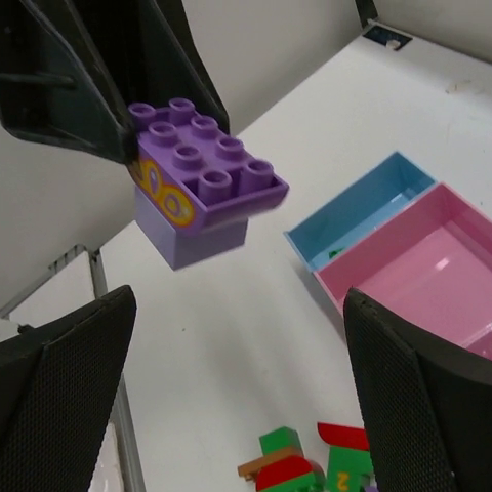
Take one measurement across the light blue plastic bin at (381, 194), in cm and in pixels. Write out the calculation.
Actual size ~ 17.5 cm
Edges: (298, 254), (417, 167)
Size in the image = sqrt((417 - 298)**2 + (254 - 167)**2) = 147 px
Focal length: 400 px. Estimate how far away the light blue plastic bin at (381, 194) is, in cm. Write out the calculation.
Depth = focal length * actual size / size in the image = 400 * 17.5 / 147 = 47.6 cm
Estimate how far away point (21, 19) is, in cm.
15.9
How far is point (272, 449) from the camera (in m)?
0.408
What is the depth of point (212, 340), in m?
0.558
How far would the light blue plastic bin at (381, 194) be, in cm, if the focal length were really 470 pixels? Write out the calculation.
Depth = focal length * actual size / size in the image = 470 * 17.5 / 147 = 56.0 cm
